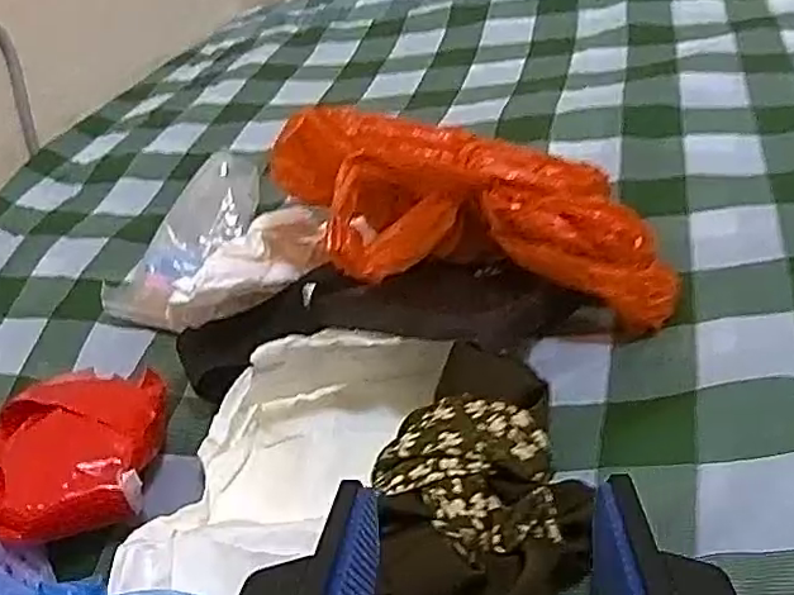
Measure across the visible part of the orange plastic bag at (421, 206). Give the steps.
Physical size: about 12.6 cm
Edge pixels: (273, 177), (656, 253)
Size in the image = sqrt((656 - 273)^2 + (253 - 177)^2) = 390 px
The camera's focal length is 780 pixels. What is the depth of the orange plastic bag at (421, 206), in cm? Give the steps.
Depth = focal length * physical size / size in the image = 780 * 12.6 / 390 = 25.2 cm
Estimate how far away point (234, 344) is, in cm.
25.3
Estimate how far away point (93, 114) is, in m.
0.475
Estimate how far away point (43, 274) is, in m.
0.336
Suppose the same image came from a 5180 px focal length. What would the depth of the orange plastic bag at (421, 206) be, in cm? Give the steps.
Depth = focal length * physical size / size in the image = 5180 * 12.6 / 390 = 167.4 cm
